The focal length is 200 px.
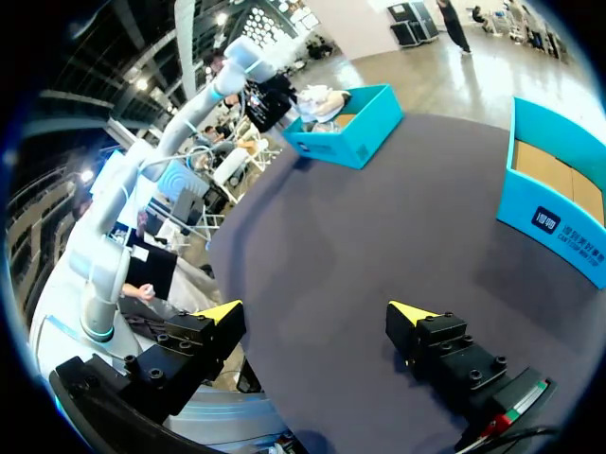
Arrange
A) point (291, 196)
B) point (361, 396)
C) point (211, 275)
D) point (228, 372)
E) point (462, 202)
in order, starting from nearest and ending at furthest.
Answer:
1. point (361, 396)
2. point (462, 202)
3. point (291, 196)
4. point (228, 372)
5. point (211, 275)

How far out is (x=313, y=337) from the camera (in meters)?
0.400

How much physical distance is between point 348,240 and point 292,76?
313.27 inches

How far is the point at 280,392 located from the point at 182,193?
3.095 m

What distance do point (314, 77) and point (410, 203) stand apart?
6.306 meters

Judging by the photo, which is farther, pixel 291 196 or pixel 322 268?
pixel 291 196

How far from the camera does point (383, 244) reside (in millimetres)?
422

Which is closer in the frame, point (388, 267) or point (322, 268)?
point (388, 267)

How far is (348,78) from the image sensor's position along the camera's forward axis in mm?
3321

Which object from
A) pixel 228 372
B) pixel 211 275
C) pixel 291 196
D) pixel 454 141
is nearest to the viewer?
pixel 454 141

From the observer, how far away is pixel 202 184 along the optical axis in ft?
9.637

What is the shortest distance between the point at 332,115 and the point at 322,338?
61.1 centimetres

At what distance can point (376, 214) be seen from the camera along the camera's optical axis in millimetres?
470

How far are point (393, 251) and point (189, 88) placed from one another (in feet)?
23.305

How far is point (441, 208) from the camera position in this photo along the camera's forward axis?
0.373 meters

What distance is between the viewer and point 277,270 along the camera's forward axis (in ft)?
1.866

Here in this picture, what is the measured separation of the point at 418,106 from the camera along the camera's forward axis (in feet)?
5.795

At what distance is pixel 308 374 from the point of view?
35.6 centimetres

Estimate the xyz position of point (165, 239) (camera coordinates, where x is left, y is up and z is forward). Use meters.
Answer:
(3.229, -0.153, 3.368)

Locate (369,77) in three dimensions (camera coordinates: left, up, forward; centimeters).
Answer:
(-102.3, 298.3, 285.6)

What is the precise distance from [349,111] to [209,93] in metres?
0.584

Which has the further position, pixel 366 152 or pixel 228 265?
pixel 228 265

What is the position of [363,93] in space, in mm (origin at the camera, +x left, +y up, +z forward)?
(-176, 525, 601)
